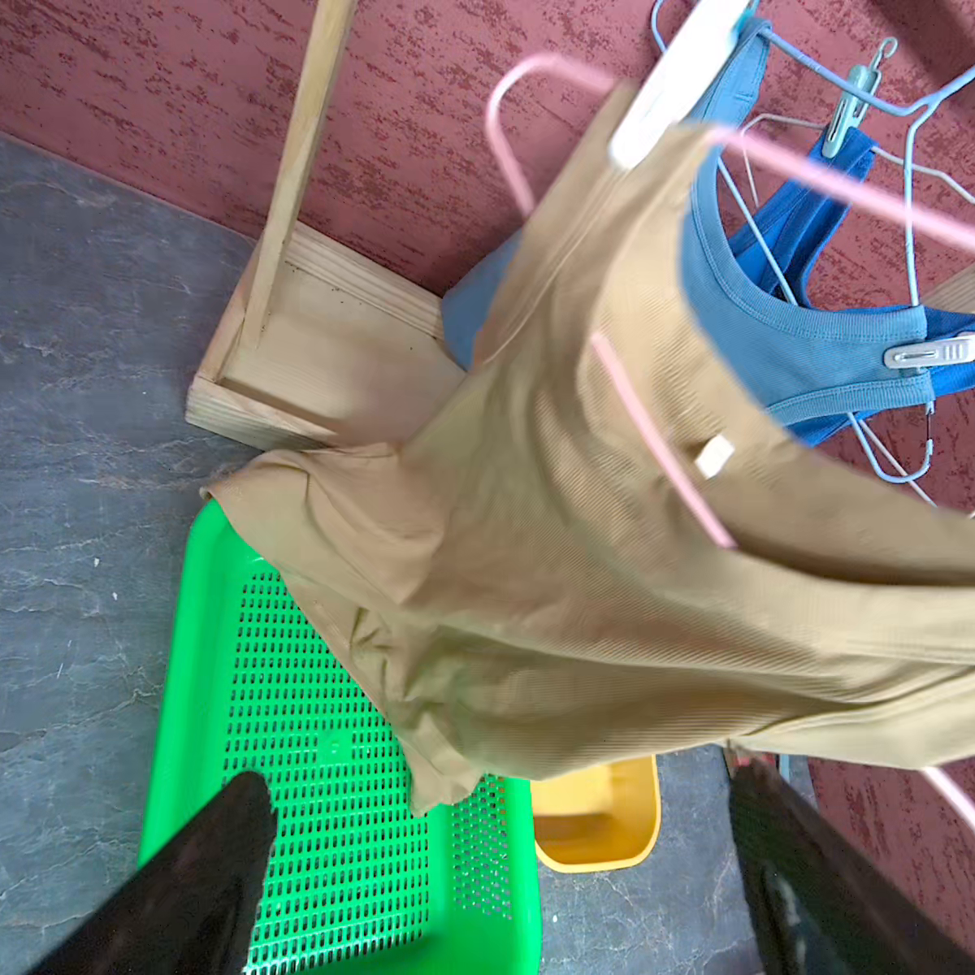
Calculate the gripper-frame translation, excluding approach, that aligns the gripper with the green basket near (392, 891). Round it.
=> 9 centimeters left, then 39 centimeters down
Calculate the gripper-frame translation, excluding approach, that aligns the gripper with the white clothespin near (972, 347). Round it.
=> 29 centimeters right, then 1 centimeter up
How far ahead of the fingertips is the white clothespin near (972, 347), measured along the gripper's pointing direction? Round it.
=> around 28 centimeters
